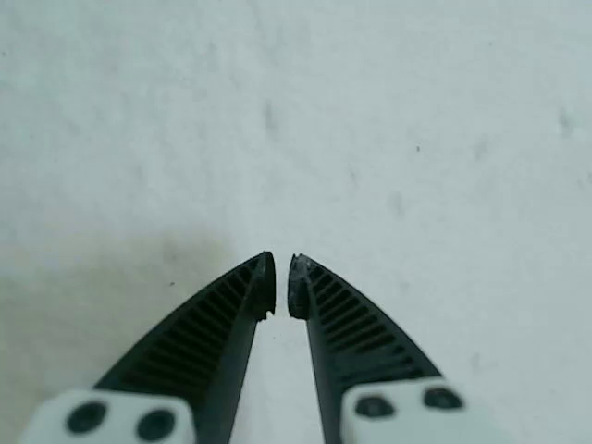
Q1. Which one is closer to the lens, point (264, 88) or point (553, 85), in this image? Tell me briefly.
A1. It's point (264, 88).

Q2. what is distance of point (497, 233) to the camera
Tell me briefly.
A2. It's 7.7 inches away.

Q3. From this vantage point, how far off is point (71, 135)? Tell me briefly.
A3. Point (71, 135) sits about 5.4 inches away.

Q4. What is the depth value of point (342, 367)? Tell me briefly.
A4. About 3.4 inches.

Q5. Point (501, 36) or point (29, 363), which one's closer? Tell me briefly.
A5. Point (29, 363) is nearer.

